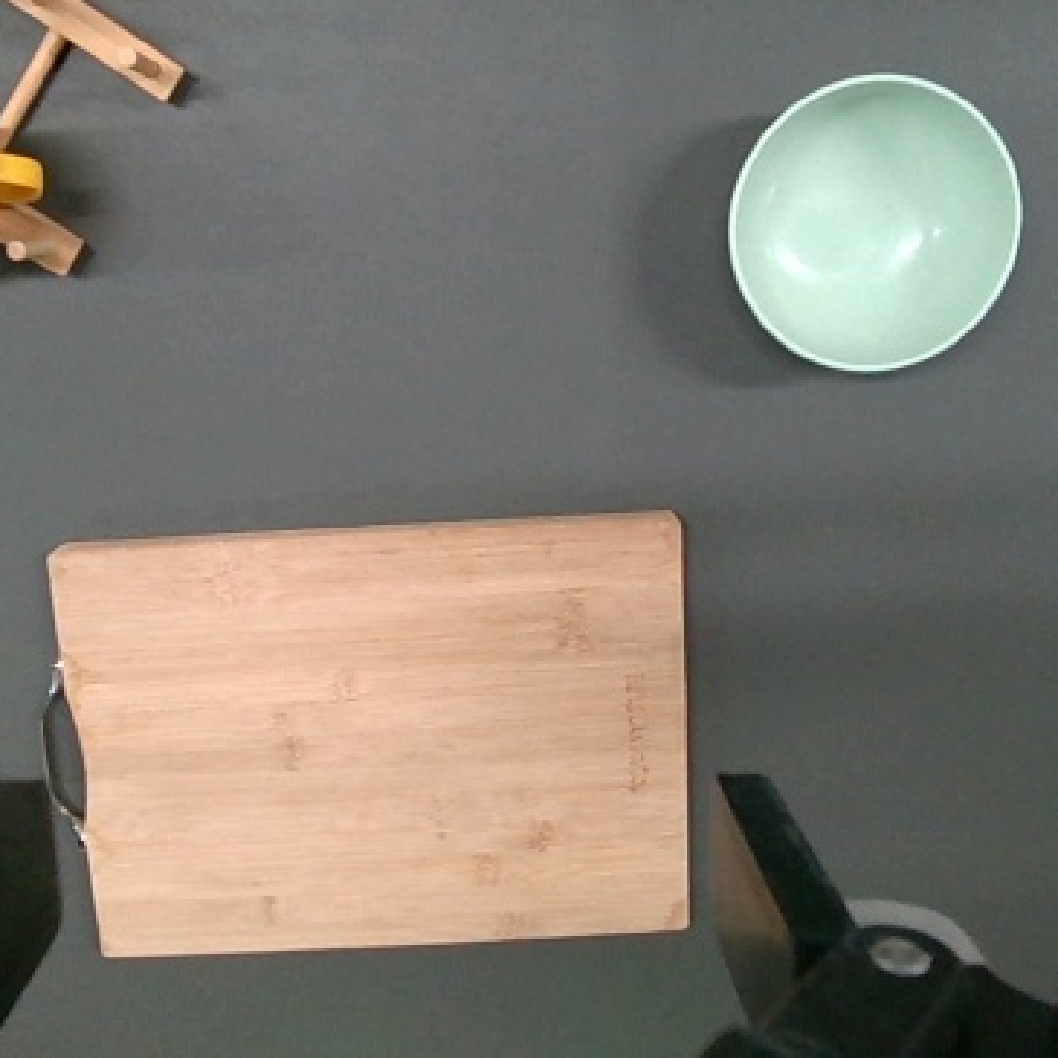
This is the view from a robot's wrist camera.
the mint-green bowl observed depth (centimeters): 55.2
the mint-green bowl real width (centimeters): 13.5
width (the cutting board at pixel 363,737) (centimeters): 32.4
